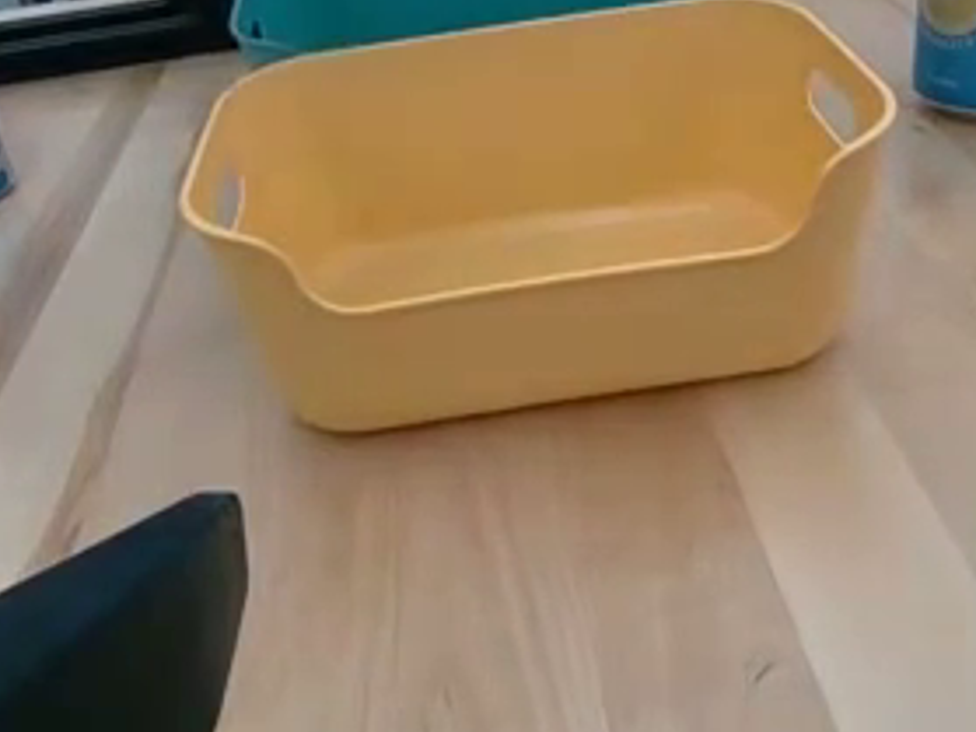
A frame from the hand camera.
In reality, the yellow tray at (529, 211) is 17.5cm wide.
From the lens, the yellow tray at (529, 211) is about 43.6cm away.
